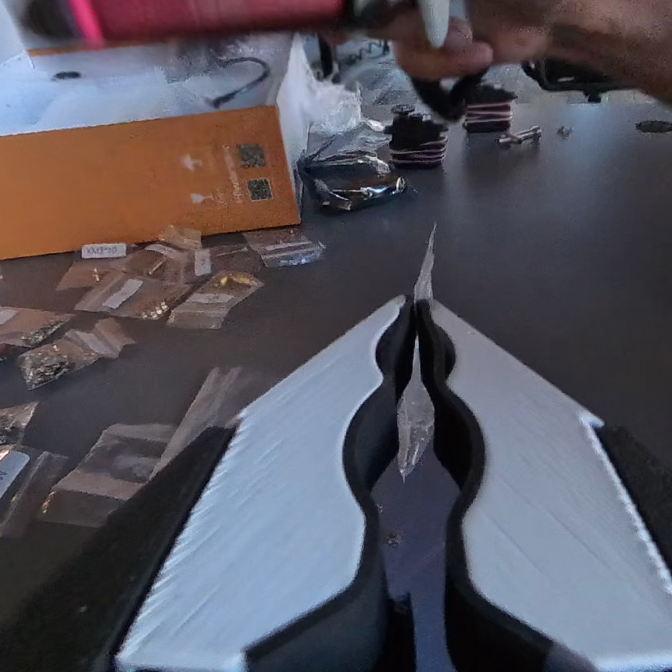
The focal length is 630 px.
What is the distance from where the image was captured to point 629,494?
0.255 ft

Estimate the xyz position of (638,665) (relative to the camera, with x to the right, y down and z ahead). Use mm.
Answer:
(31, 33, 58)

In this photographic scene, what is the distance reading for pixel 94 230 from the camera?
48.6cm

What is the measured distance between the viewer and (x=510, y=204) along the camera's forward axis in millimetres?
470

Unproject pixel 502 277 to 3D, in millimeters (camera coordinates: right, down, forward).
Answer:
(107, -36, 386)

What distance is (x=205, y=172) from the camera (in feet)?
1.512

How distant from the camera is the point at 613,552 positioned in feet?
0.229

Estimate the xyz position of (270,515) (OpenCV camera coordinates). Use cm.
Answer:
(-0.8, 2.3, 8.1)

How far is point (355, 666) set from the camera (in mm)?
74

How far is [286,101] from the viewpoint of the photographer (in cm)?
49.8

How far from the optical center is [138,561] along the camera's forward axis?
0.077m

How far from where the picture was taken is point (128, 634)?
6.8 centimetres
